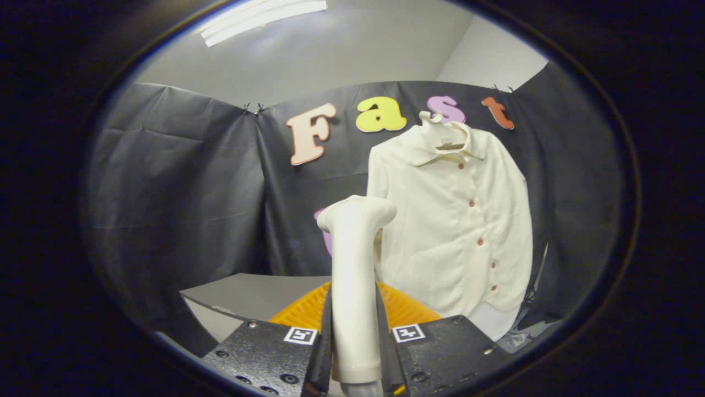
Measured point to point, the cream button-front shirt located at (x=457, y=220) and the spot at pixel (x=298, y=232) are 610 millimeters apart.
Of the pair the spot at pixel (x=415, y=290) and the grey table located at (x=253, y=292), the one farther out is the grey table located at (x=253, y=292).
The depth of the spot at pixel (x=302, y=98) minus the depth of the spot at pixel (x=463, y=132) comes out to 415 millimeters.
